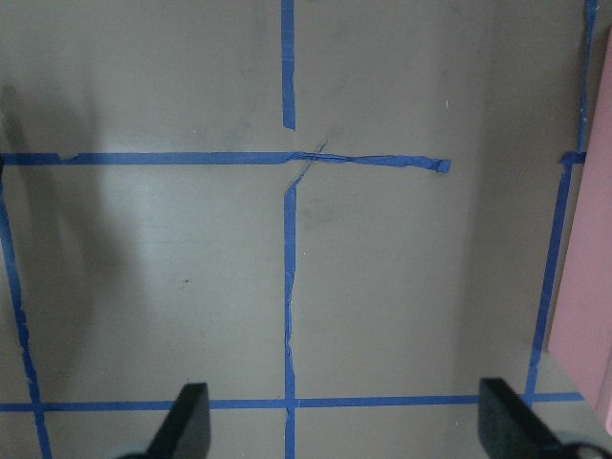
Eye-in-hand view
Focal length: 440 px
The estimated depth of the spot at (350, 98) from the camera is 362 mm.
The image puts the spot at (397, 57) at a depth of 355 mm.
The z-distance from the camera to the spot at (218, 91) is 357 mm.
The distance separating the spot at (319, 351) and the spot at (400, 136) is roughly 210 mm.
